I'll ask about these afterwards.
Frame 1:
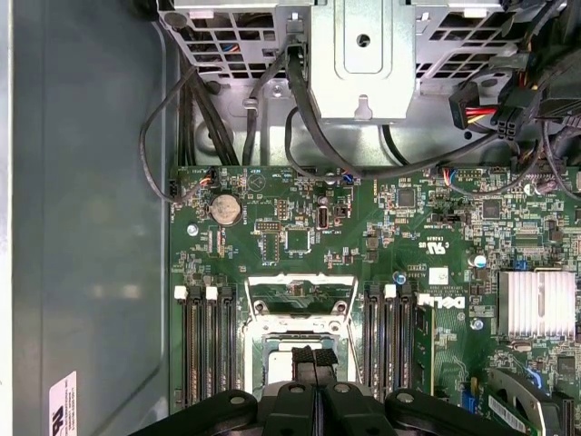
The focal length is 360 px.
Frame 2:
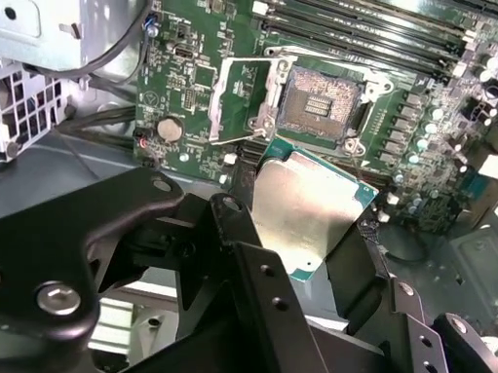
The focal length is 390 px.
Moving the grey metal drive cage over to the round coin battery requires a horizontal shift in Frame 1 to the left.
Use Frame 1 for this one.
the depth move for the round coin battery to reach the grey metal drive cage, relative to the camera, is closer
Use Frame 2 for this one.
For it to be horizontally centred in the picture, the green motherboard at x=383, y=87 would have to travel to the left.
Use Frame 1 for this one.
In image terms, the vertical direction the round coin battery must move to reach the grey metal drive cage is up.
